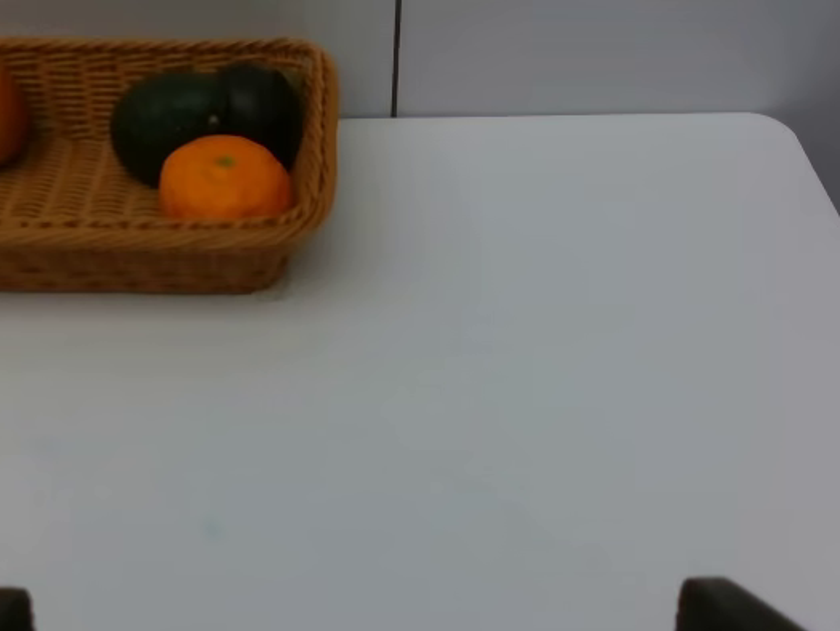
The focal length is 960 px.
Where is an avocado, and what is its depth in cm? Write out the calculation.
Location: (172, 128)
Edges: (117, 156), (216, 77)
Size in the image = √((216 − 117)² + (156 − 77)²) = 127 px
True size ≈ 7.7 cm
Depth = focal length × true size / size in the image = 960 × 7.7 / 127 = 58.2 cm
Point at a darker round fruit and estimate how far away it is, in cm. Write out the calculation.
Location: (261, 96)
Edges: (221, 84), (302, 130)
Size in the image = √((302 − 221)² + (130 − 84)²) = 93 px
True size ≈ 5.4 cm
Depth = focal length × true size / size in the image = 960 × 5.4 / 93 = 55.7 cm
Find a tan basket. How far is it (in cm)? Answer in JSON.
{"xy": [58, 255], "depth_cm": 52.0}
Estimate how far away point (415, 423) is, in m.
0.486
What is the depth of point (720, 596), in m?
0.109
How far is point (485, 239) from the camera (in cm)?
58.4
